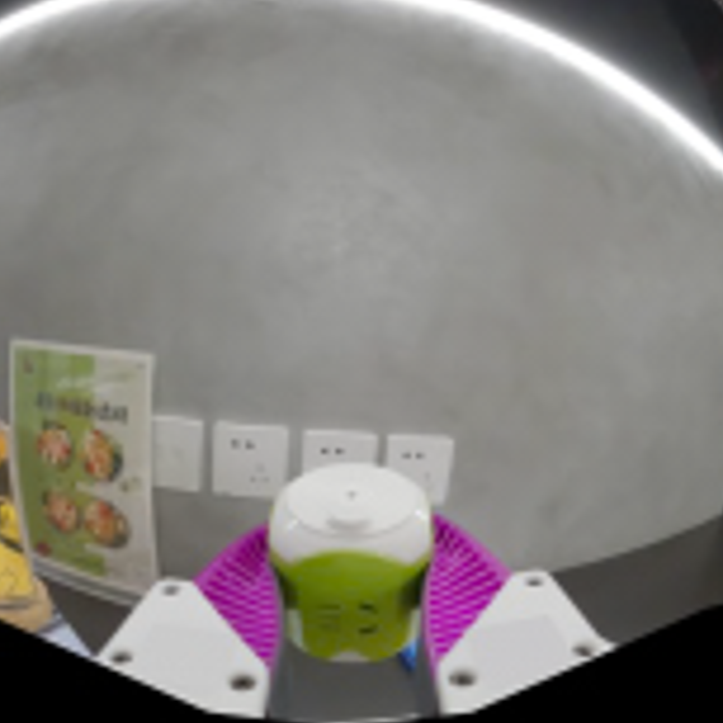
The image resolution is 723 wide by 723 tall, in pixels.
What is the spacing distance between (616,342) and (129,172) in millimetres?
741

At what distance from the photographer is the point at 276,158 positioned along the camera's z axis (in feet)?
1.495

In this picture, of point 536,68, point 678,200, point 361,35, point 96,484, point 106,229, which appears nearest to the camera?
point 96,484

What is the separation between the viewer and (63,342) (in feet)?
1.355

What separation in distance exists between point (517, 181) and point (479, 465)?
1.305ft

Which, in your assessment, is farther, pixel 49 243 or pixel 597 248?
pixel 597 248

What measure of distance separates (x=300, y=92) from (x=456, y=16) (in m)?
0.334

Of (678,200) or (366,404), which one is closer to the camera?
(366,404)

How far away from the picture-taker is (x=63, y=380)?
0.372 m

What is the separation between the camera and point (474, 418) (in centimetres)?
51.9

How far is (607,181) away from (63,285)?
0.830m

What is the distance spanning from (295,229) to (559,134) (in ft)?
1.508

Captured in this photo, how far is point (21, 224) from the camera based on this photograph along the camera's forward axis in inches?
15.29

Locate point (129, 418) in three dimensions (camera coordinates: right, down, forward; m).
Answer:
(-0.242, 0.061, 0.384)

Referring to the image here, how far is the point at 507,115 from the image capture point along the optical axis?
51.7 centimetres

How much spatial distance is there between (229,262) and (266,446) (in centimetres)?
21.9

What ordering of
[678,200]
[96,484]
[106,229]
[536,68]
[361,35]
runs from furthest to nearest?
[678,200], [536,68], [361,35], [106,229], [96,484]

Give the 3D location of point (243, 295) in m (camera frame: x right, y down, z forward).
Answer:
(-0.135, -0.076, 0.457)

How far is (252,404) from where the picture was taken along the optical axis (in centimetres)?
46.4

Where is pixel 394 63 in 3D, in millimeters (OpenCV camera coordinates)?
(53, -426, 479)

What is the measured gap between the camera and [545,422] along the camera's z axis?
543mm

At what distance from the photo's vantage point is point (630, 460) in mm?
588

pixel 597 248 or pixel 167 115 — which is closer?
pixel 167 115
